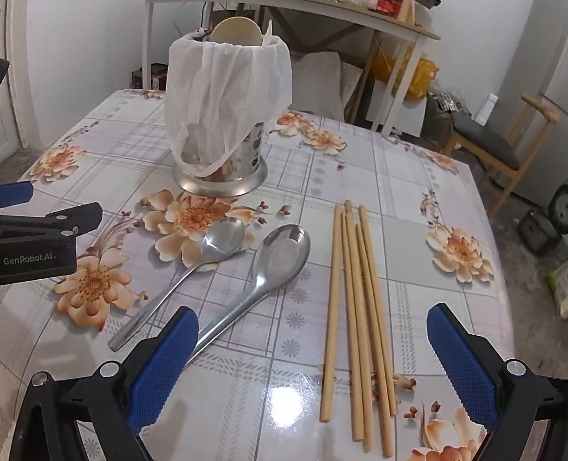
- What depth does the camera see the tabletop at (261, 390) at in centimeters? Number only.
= 17.7
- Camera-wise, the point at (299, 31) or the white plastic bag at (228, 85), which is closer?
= white plastic bag at (228, 85)
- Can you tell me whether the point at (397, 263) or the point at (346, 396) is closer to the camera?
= point at (346, 396)
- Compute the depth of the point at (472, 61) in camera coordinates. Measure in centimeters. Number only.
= 148.7
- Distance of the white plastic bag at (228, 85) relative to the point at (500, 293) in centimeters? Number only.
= 38.7
